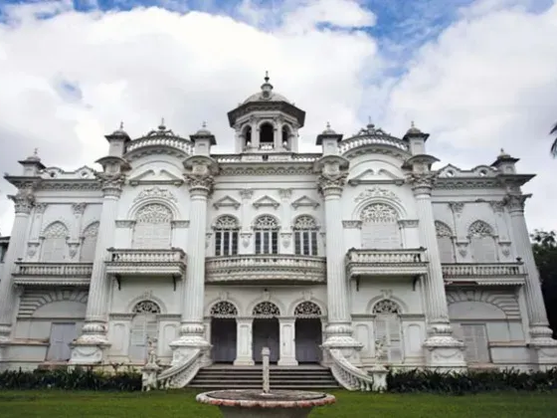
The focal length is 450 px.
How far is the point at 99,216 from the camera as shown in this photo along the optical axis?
2035 centimetres

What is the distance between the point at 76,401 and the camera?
11068mm

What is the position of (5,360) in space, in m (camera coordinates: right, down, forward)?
(-10.71, 5.95, 17.66)

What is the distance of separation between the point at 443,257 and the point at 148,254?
1260 cm

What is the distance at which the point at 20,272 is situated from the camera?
62.2ft

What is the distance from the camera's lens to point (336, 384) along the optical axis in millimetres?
14667

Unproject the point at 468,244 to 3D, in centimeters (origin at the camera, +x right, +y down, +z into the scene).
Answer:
(841, 156, 2016)

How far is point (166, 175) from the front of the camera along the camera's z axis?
64.6 feet

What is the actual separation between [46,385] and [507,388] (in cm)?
1375

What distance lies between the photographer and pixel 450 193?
2090cm

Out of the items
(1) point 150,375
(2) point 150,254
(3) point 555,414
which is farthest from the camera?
(2) point 150,254

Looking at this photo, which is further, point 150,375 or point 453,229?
point 453,229

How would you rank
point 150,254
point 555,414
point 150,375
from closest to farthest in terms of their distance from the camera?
point 555,414 → point 150,375 → point 150,254

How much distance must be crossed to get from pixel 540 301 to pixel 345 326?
8.37m

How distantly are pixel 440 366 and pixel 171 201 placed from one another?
12.3m

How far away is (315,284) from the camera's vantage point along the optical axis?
59.7 ft

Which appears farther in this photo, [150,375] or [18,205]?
[18,205]

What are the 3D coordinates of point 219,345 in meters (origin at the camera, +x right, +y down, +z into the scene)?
(-2.50, 5.76, 19.08)

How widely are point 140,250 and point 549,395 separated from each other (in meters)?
14.3

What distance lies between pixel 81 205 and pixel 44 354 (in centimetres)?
651

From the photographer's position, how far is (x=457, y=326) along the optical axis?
1883 centimetres

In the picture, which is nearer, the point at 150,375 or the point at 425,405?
the point at 425,405

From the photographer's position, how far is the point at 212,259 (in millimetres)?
18138
